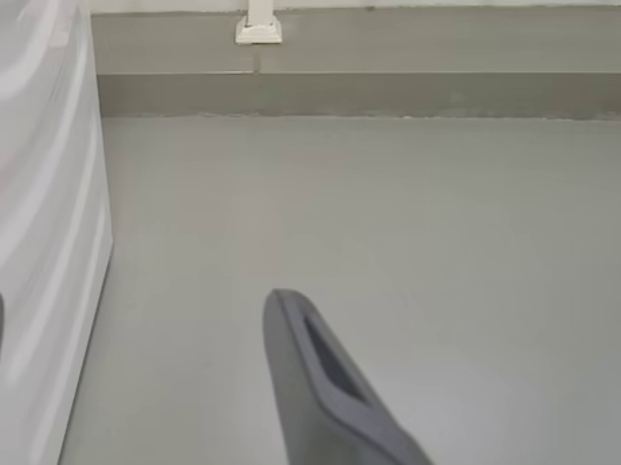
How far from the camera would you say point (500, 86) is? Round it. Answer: 114 centimetres
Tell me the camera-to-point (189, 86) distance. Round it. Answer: 109 centimetres
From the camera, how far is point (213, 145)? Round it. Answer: 105 centimetres
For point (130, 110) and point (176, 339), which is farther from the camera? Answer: point (130, 110)
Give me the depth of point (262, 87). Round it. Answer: 110 centimetres
